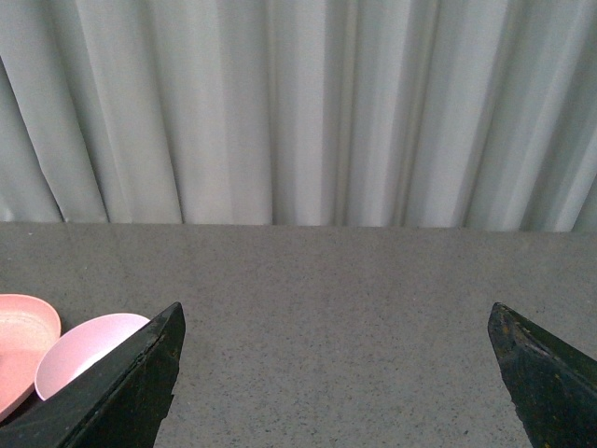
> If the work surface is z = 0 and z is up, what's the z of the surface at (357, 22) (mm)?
About 349 millimeters
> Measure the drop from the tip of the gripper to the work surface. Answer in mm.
About 288 millimeters
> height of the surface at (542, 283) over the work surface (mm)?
About 0 millimeters
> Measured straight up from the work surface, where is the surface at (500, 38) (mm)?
About 329 millimeters
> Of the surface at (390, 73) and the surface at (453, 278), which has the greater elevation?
The surface at (390, 73)
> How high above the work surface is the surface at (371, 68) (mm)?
About 281 millimeters
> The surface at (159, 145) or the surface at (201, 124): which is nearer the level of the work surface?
The surface at (159, 145)
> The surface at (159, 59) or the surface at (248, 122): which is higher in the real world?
The surface at (159, 59)
